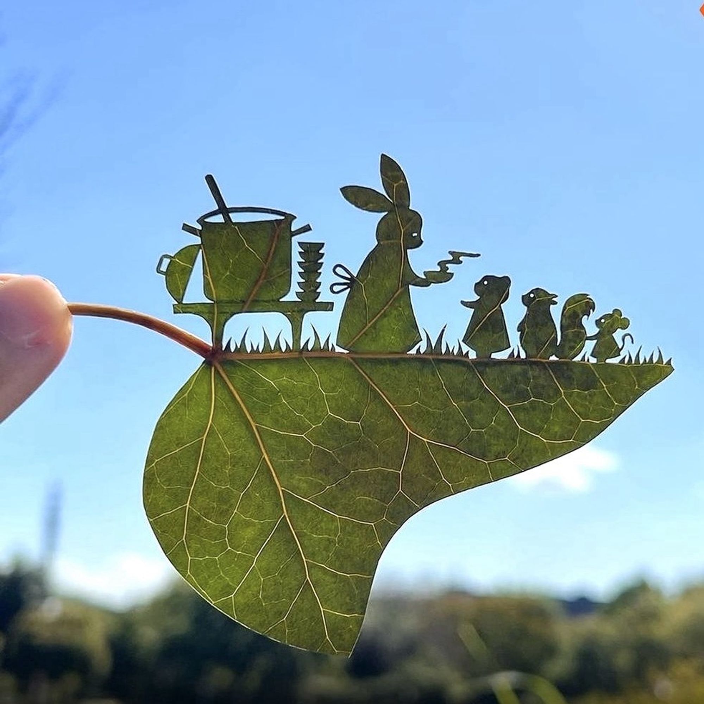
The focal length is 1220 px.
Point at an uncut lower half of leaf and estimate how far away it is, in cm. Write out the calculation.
Location: (346, 467)
Edges: (156, 535), (667, 366)
Size in the image = sqrt((667 - 156)^2 + (535 - 366)^2) = 538 px
Actual size: about 8.0 cm
Depth = focal length * actual size / size in the image = 1220 * 8.0 / 538 = 18.1 cm
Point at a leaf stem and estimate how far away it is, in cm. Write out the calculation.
Location: (144, 323)
Edges: (69, 303), (212, 348)
Size in the image = sqrt((212 - 69)^2 + (348 - 303)^2) = 150 px
Actual size: about 2.2 cm
Depth = focal length * actual size / size in the image = 1220 * 2.2 / 150 = 17.9 cm
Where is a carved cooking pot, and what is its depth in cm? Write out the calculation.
Location: (247, 255)
Edges: (203, 281), (309, 226)
Size in the image = sqrt((309 - 203)^2 + (281 - 226)^2) = 119 px
Actual size: about 1.8 cm
Depth = focal length * actual size / size in the image = 1220 * 1.8 / 119 = 18.5 cm
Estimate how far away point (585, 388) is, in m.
0.176
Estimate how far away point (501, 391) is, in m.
0.177
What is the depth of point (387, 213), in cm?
17.6
